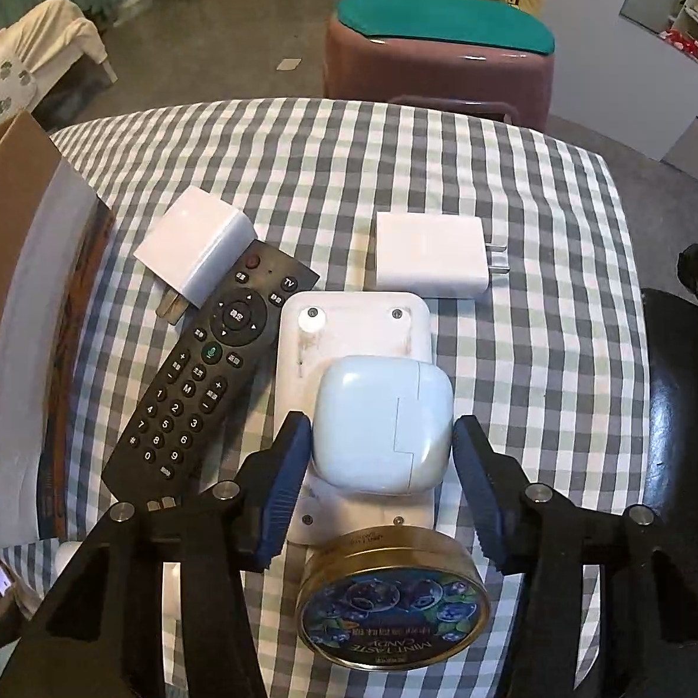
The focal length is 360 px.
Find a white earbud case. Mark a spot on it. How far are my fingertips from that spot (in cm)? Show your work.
Where the fingertips would meet: pixel (385, 428), depth ≈ 12.9 cm
White earbud case: pixel (383, 421), depth ≈ 11.8 cm
Forward = object depth - fingertip depth = 11.8 - 12.9 = -1.1 cm
Right of the fingertips ≈ -0.1 cm
Down from the fingertips ≈ -0.5 cm
Straight-line distance = √(forward² + right² + down²) = √((-1.1)² + (-0.1)² + (-0.5)²) = 1.2 cm
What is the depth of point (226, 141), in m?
0.21
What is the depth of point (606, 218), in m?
0.20
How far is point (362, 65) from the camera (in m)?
0.36
